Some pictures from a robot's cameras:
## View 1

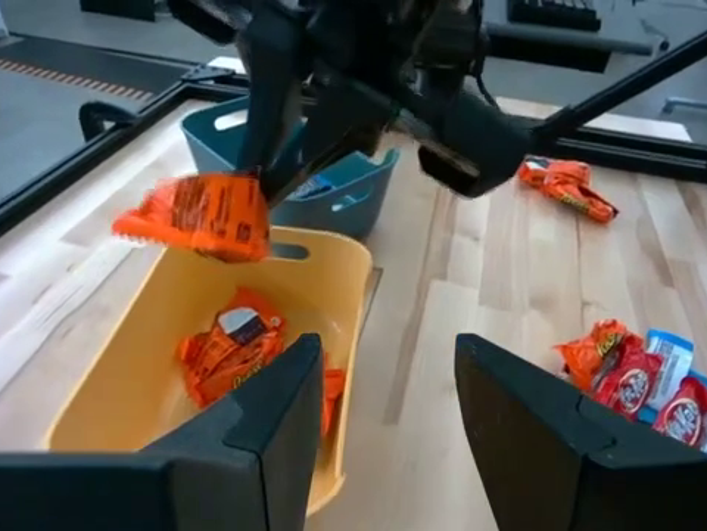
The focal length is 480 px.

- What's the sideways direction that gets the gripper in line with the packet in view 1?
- Left.
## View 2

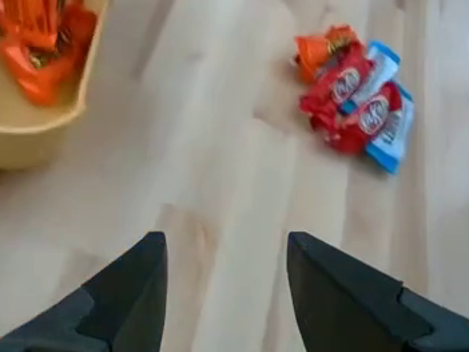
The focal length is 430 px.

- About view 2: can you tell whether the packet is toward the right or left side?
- Right.
